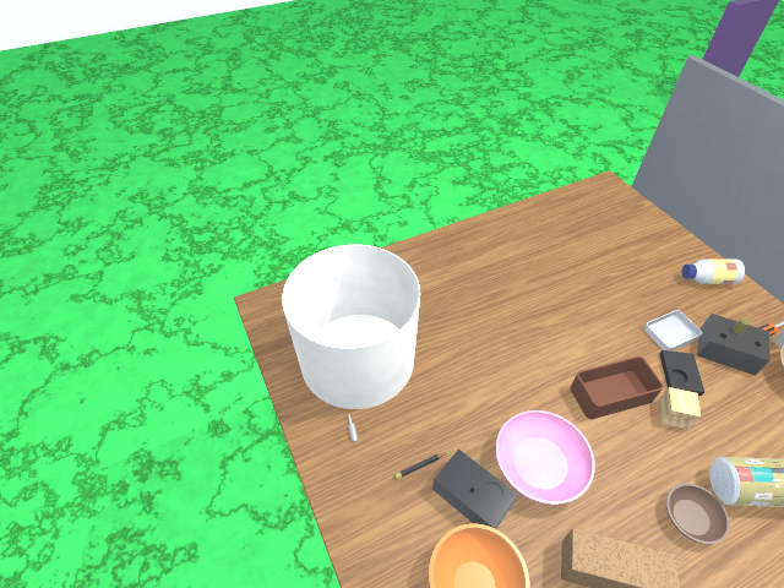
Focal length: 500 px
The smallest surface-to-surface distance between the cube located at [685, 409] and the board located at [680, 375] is 0.9 inches.
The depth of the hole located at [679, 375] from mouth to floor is 0.3 inches.
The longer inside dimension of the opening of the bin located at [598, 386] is 4.8 inches.
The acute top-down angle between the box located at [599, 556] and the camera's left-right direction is 14 deg.
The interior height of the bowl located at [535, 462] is 1.2 inches.
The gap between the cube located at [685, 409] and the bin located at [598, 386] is 0.3 inches.
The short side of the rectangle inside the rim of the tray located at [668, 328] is 2.4 inches.
